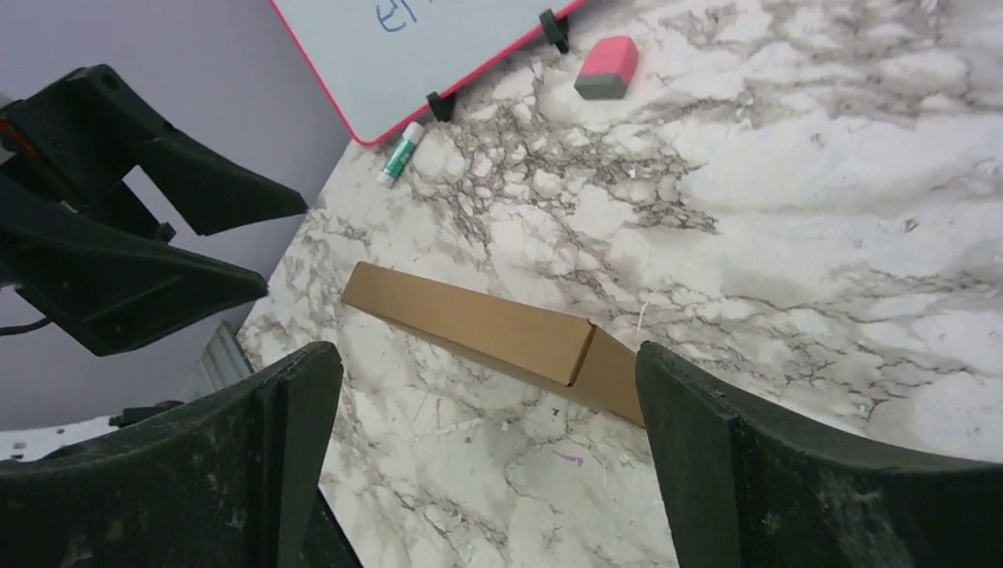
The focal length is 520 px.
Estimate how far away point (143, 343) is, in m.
0.247
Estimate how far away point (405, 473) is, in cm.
44.2
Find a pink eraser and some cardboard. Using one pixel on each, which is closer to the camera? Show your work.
Pink eraser: at (603, 76), depth: about 43.1 cm
Cardboard: at (537, 343), depth: about 23.9 cm
Depths: 23.9 < 43.1
Answer: cardboard
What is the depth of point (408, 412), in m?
0.465
